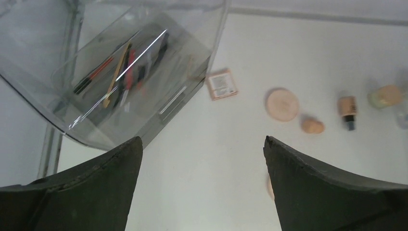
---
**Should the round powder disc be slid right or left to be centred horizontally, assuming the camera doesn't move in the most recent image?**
left

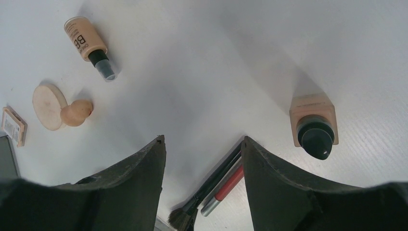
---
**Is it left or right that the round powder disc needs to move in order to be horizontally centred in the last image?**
right

